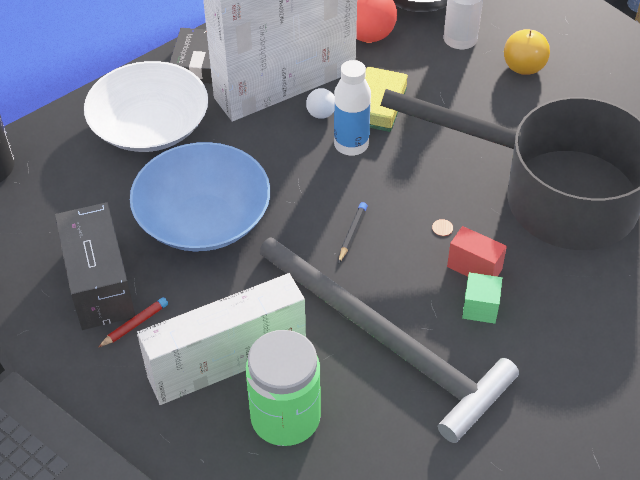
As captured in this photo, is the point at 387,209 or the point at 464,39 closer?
the point at 387,209

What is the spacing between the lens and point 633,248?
1.344 metres

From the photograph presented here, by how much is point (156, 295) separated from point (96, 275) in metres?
0.094

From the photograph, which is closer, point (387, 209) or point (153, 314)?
point (153, 314)

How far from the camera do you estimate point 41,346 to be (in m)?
1.259

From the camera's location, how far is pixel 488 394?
1.188 m

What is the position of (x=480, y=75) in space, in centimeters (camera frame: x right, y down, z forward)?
(22.2, -22.8, 153.7)

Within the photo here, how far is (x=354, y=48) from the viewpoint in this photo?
1508 millimetres

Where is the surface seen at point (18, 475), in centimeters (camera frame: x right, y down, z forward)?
(-31.1, 24.3, 114.4)

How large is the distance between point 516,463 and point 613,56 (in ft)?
2.181

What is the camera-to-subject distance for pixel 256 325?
3.875 feet

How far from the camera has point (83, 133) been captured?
147.0 centimetres

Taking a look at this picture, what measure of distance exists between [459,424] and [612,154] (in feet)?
1.487

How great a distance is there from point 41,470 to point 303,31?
64.1cm

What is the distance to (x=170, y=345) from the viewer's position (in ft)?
3.772

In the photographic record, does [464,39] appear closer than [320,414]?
No

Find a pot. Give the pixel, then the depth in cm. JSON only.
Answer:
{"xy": [565, 161], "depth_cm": 142.9}

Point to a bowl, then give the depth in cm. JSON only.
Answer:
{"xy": [146, 106], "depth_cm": 149.6}

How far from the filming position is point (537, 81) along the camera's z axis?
1.528 m
